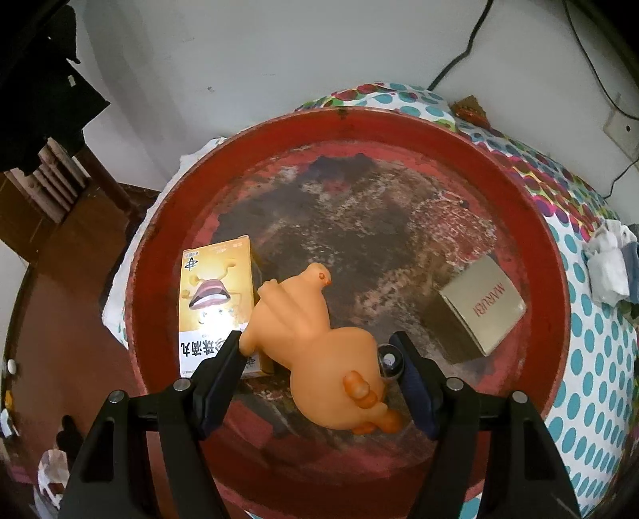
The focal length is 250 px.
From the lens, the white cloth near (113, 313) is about 0.323 meters away.
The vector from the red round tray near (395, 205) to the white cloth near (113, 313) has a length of 0.470 meters.
